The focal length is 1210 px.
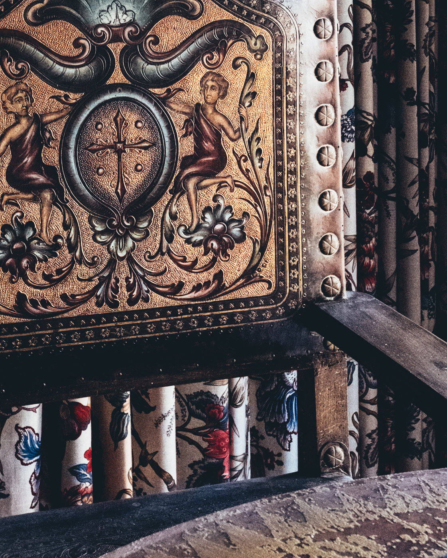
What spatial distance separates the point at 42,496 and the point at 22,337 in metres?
0.51

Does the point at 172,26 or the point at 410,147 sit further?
the point at 410,147

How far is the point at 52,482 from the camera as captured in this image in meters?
1.77

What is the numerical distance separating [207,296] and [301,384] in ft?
0.65

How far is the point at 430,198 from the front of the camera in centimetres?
211

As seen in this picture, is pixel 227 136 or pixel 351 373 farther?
pixel 351 373

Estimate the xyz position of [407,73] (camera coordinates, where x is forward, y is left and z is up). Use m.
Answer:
(2.03, -0.31, 0.34)

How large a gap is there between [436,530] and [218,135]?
0.67m

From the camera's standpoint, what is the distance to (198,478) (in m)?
1.88

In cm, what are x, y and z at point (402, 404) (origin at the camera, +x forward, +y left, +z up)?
(217, -32, -22)

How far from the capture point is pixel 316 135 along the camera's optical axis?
146cm

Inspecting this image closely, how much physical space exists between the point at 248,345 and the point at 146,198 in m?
0.22

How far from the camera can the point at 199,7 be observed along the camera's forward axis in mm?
1379

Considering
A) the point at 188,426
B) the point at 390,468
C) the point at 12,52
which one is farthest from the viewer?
the point at 390,468

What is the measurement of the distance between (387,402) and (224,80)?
0.94m

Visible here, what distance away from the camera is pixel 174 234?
1.41 meters

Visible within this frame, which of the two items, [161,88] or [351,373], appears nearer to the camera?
[161,88]

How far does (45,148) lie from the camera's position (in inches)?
52.1

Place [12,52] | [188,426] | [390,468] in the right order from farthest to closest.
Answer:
[390,468]
[188,426]
[12,52]

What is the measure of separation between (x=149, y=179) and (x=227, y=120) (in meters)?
0.12

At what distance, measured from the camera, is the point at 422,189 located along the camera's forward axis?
210cm

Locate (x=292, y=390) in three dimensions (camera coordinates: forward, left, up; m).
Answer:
(1.91, -0.11, -0.18)

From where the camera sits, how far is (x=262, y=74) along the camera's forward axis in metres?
1.42
